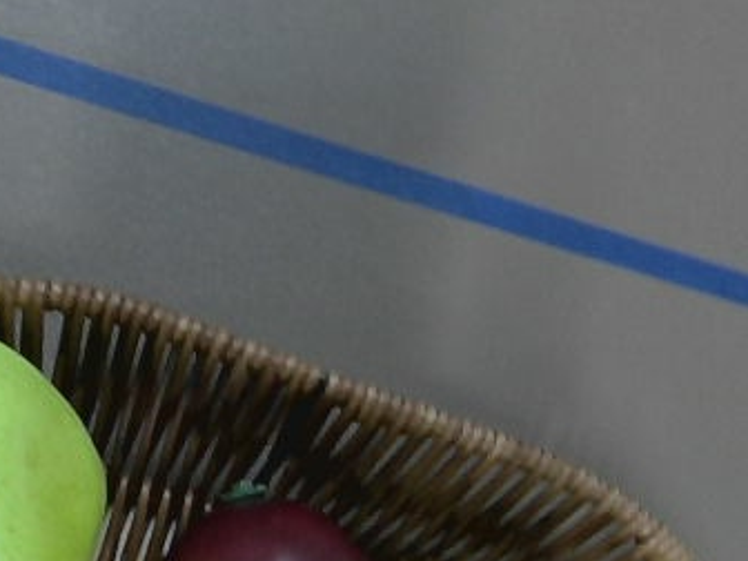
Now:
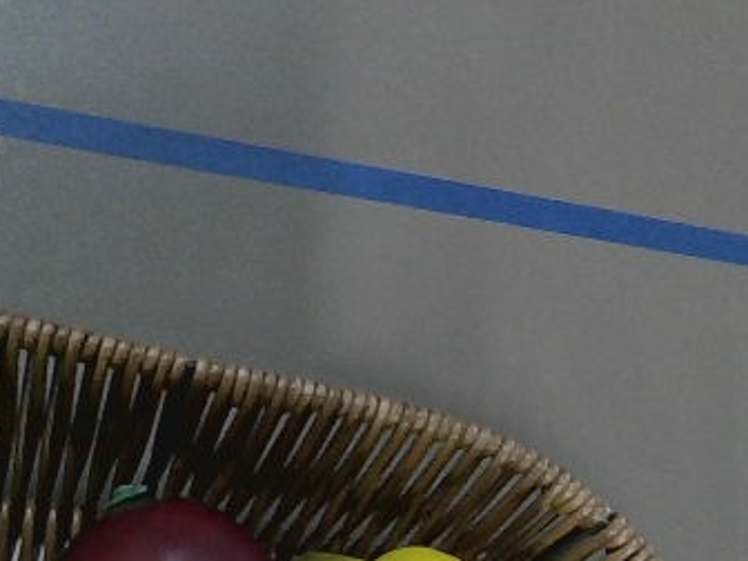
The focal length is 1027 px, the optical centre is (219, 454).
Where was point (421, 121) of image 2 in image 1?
[568, 160]
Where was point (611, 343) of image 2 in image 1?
[719, 402]
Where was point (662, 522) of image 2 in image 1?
out of view
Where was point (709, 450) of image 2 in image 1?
out of view
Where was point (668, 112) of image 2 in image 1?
out of view
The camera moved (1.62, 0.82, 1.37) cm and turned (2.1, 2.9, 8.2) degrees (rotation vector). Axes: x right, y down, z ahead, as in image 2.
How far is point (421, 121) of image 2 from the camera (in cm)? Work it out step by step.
Match in image 1: (568, 160)
Lens distortion: small
Without the rotation = (568, 160) rotated by (-2.1, -2.9, -8.2) degrees = (466, 162)
Shift in x = 466 - 421 = 45 px
Pixels from centre = 466 - 219 = 247 px
Depth = (focal length · move right - pixels from centre · move ahead) / shift = (1027 · 1.62 - 247 · 1.37) / 45 = (1663.74 - 338.39) / 45 = 1325.35 / 45 = 29.5 cm
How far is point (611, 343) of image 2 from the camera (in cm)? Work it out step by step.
Match in image 1: (719, 402)
Lens distortion: small
Without the rotation = (719, 402) rotated by (-2.1, -2.9, -8.2) degrees = (646, 375)
Shift in x = 646 - 611 = 35 px
Pixels from centre = 646 - 219 = 427 px
Depth = (focal length · move right - pixels from centre · move ahead) / shift = (1027 · 1.62 - 427 · 1.37) / 35 = (1663.74 - 584.99) / 35 = 1078.75 / 35 = 30.8 cm
